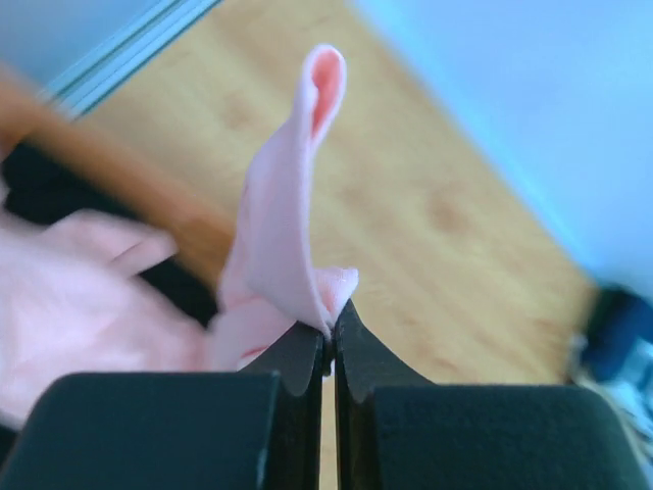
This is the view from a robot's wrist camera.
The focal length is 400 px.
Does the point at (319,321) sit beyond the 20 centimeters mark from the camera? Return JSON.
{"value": false}
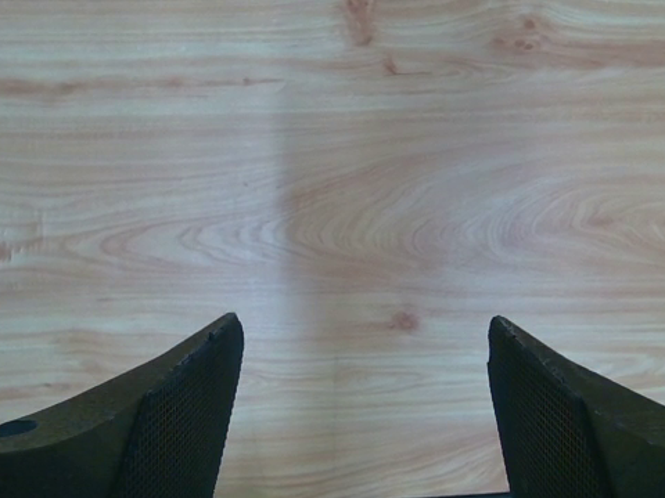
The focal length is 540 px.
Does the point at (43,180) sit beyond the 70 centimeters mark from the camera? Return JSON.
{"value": false}
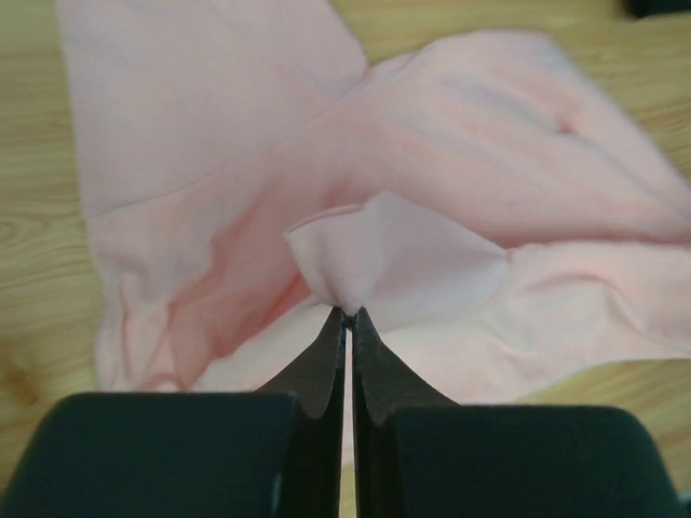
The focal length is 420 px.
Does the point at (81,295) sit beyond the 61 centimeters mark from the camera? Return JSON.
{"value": false}
